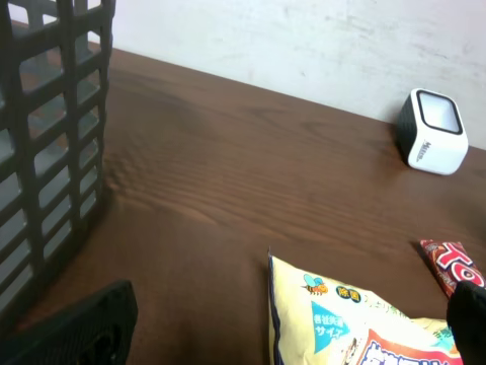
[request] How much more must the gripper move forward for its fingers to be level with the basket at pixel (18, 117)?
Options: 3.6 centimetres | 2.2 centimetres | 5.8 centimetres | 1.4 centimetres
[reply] 5.8 centimetres
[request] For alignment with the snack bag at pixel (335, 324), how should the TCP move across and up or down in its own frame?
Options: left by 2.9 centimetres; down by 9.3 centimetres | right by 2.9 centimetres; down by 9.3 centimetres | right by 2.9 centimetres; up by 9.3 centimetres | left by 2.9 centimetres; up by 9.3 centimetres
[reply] right by 2.9 centimetres; down by 9.3 centimetres
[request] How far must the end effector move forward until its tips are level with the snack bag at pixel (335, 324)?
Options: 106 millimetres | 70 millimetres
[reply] 70 millimetres
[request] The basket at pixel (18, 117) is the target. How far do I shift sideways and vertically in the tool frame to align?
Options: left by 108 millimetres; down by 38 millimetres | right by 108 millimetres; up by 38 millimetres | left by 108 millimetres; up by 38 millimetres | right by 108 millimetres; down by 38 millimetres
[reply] left by 108 millimetres; up by 38 millimetres
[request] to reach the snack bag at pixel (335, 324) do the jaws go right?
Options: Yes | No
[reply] Yes
